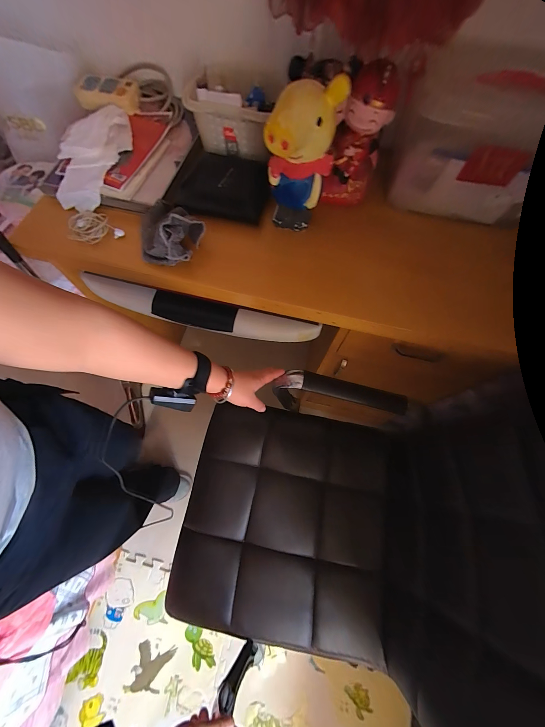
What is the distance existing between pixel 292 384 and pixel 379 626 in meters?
0.522

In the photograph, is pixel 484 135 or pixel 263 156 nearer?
pixel 484 135

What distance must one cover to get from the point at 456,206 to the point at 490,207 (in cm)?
6.1

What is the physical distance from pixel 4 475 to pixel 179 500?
3.221 feet

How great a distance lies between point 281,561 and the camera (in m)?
0.595

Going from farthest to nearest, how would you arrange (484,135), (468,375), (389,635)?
1. (468,375)
2. (389,635)
3. (484,135)

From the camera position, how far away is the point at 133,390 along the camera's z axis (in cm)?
114.7

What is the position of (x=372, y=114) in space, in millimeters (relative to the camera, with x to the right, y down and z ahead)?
(160, -401, 425)

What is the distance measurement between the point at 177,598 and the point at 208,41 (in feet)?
3.507

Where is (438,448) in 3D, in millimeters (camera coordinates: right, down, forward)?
(391, 200, 622)

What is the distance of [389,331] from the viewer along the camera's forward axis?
1.581 feet

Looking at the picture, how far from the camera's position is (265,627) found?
54.8cm

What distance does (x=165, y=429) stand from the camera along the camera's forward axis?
1.154 m

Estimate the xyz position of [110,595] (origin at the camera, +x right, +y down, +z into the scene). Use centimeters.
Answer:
(-58.2, 83.5, 95.1)

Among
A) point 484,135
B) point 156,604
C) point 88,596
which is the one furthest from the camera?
point 156,604

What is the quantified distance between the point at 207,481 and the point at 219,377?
1.218ft

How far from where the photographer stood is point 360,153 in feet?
1.563

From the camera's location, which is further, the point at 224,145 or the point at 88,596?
the point at 88,596

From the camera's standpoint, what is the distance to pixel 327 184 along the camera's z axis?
527 millimetres

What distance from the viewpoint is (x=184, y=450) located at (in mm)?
1147

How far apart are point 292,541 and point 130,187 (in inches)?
32.87

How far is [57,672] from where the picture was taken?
73.7 cm

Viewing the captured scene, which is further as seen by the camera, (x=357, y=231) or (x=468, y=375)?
(x=468, y=375)
